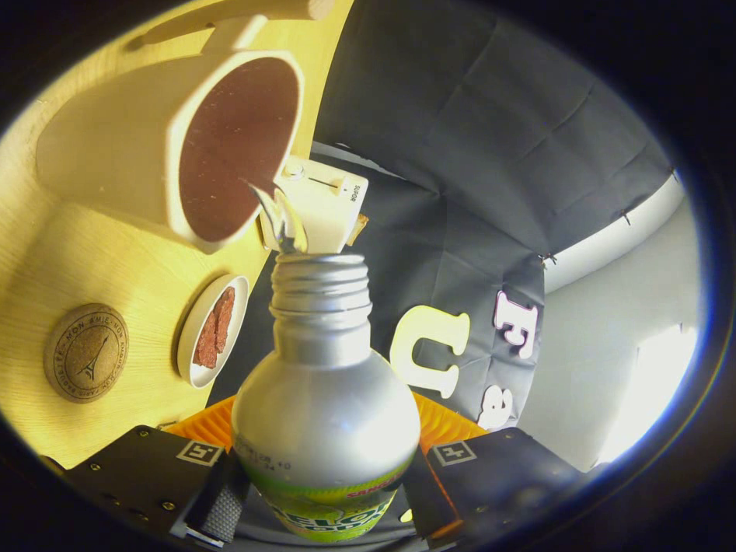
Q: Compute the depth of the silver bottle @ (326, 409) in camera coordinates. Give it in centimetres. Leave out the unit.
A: 6.3
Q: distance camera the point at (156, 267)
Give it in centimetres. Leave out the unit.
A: 17.7
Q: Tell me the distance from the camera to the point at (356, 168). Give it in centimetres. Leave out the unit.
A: 94.6
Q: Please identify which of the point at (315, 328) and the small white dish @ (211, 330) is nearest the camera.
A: point at (315, 328)
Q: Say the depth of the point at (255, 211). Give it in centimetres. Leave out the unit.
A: 10.5
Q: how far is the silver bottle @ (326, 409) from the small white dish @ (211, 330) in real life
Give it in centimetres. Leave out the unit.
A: 31.3
